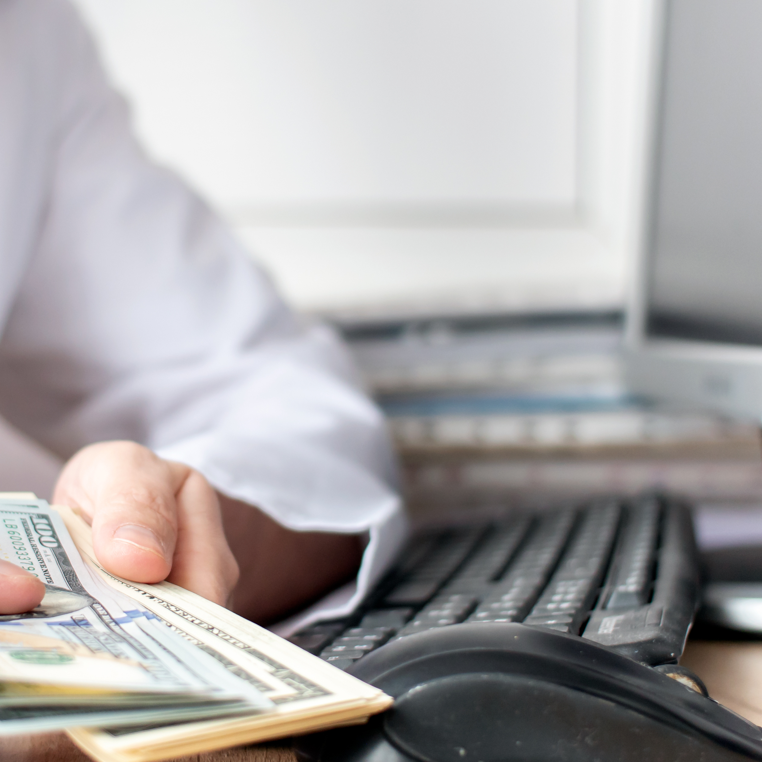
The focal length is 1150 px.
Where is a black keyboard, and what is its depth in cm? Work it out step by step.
Location: (540, 581)
Edges: (291, 637), (696, 561)
Span in pixels = √((696 − 291)² + (637 − 561)²) = 412 px
Physical span ≈ 15.0 cm
Depth = focal length × physical span / span in pixels = 1150 × 15.0 / 412 = 41.9 cm
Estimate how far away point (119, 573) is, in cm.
35.6
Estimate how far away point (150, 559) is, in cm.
35.4
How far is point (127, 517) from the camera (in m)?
0.363
